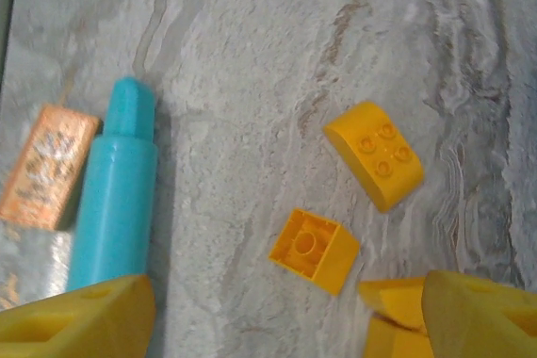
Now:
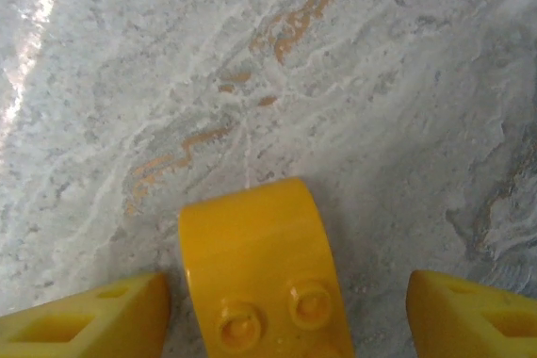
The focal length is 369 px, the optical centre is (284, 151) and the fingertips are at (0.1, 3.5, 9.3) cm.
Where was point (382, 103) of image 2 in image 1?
[376, 67]
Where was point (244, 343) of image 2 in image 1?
[370, 149]
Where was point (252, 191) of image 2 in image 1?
[349, 110]
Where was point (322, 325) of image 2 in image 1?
[394, 135]
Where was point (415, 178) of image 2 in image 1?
[403, 91]
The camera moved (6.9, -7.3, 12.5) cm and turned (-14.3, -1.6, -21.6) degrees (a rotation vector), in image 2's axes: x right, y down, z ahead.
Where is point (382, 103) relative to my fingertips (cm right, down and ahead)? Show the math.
Same point in image 1: (376, 67)
Lens distortion: small
Without the rotation = (376, 67) rotated by (14.3, 1.6, 21.6) degrees = (440, 11)
Parallax in y = 11 - 103 = -92 px
Pixels from centre = 11 - 151 = -140 px
Depth = (focal length × move down - pixels from centre × move ahead) / parallax = (369 × (-7.3) - (-140) × 12.5) / (-92) = (-2693.7 - (-1750)) / (-92) = -943.7 / (-92) = 10.3 cm
Right of the camera = (x - centre x) × depth / focal length = (382 - 284) × 10.3 / 369 = 2.7 cm
Down from the camera = (y - centre y) × depth / focal length = (103 - 151) × 10.3 / 369 = -1.3 cm
Offset = (right, down, depth) - fingertips = (2.7, -1.3, 10.3) - (0.1, 3.5, 9.3) = (2.6, -4.8, 1.0) cm
If I closed now, would that point be between the fingertips? no
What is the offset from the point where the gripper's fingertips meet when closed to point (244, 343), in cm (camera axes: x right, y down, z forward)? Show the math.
Same point in image 1: (370, 149)
Lens distortion: small
Without the rotation = (370, 149) rotated by (14.3, 1.6, 21.6) degrees = (395, 92)
Parallax in y = 92 - 343 = -251 px
Pixels from centre = 92 - 151 = -59 px
Depth = (focal length × move down - pixels from centre × move ahead) / parallax = (369 × (-7.3) - (-59) × 12.5) / (-251) = (-2693.7 - (-737.5)) / (-251) = -1956.2 / (-251) = 7.8 cm
Right of the camera = (x - centre x) × depth / focal length = (244 - 284) × 7.8 / 369 = -0.8 cm
Down from the camera = (y - centre y) × depth / focal length = (343 - 151) × 7.8 / 369 = 4.1 cm
Offset = (right, down, depth) - fingertips = (-0.8, 4.1, 7.8) - (0.1, 3.5, 9.3) = (-0.9, 0.6, -1.5) cm
If I closed now, would that point be between the fingertips? yes
